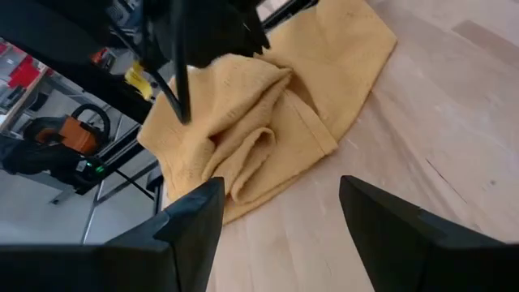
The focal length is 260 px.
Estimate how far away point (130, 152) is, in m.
0.52
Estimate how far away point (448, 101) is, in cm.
21.4
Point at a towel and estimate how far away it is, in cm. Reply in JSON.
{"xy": [268, 139], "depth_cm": 28.8}
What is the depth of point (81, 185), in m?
0.56
